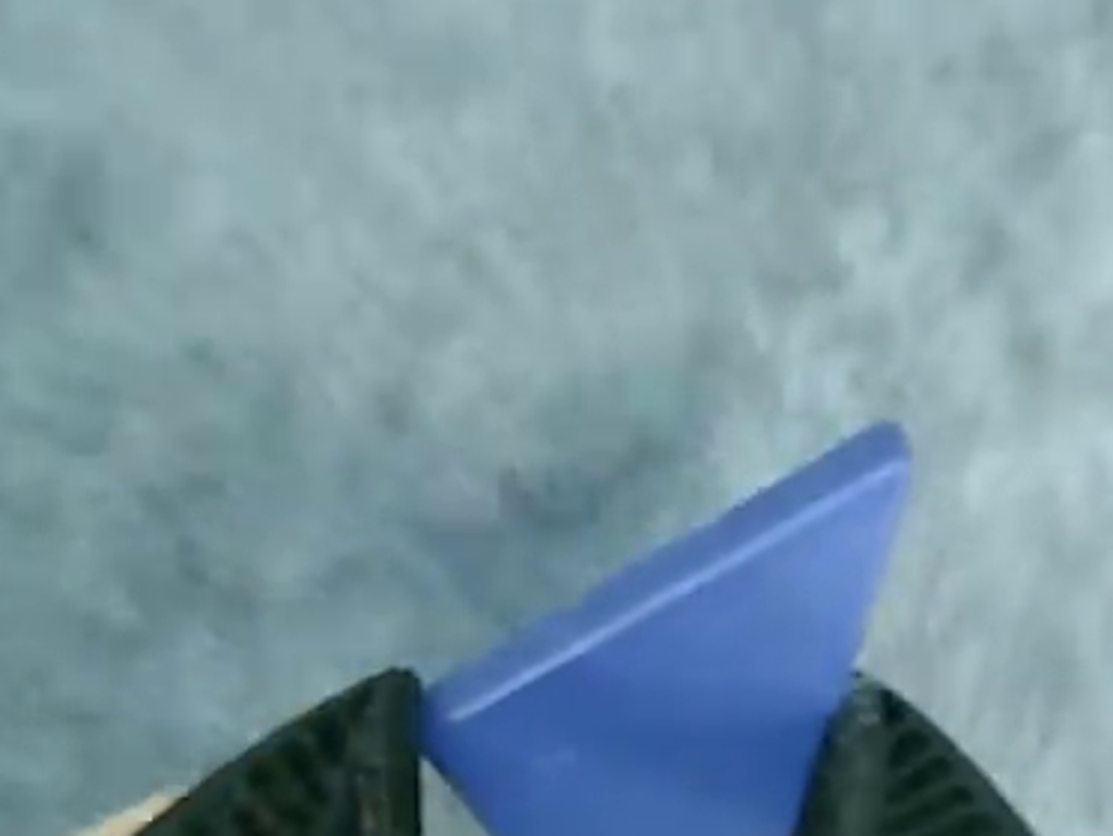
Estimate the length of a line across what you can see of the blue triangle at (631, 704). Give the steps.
Real size ≈ 3.1 cm
Endpoints: (489, 657), (812, 764)
Apparent size = sqrt((812 - 489)^2 + (764 - 657)^2) = 340 px
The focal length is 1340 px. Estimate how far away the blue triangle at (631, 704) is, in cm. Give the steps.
Distance from the camera = focal length * real size / apparent size = 1340 * 3.1 / 340 = 12.2 cm
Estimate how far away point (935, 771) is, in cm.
11.0
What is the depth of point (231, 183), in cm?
12.9
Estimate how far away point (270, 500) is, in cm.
13.7
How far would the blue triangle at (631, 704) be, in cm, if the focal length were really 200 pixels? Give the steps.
Distance from the camera = focal length * real size / apparent size = 200 * 3.1 / 340 = 1.8 cm
